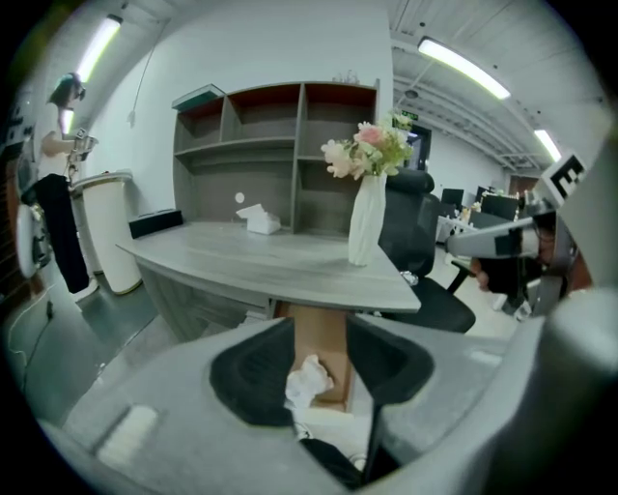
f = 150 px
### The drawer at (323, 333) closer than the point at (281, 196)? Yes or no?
yes

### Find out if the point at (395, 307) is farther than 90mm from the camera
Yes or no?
yes

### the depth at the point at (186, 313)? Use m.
approx. 0.625m

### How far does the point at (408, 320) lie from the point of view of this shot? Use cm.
approx. 48.8cm

